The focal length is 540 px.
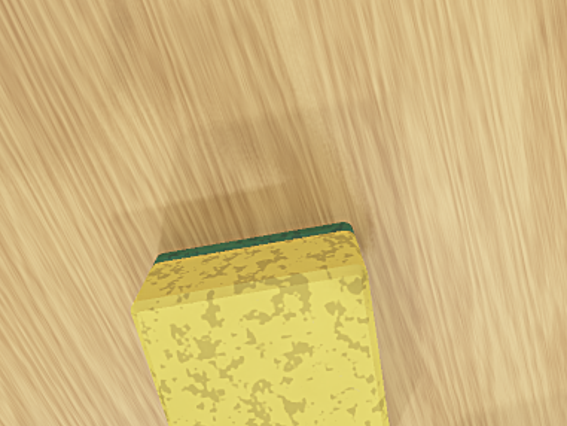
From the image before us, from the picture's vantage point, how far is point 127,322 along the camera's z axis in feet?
0.57

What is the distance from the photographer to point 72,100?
0.15 meters

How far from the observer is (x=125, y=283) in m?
0.17

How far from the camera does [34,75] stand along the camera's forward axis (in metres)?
0.15

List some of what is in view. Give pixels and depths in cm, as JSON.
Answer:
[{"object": "sponge", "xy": [273, 388], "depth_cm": 14.5}]

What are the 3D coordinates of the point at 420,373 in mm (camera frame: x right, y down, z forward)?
(47, 55, 183)

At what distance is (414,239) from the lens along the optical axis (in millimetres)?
166

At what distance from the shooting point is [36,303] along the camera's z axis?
0.17m

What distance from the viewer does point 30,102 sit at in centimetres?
15.2

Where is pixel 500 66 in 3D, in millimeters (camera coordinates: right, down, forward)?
(60, -40, 149)

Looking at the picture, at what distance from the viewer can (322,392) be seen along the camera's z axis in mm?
145
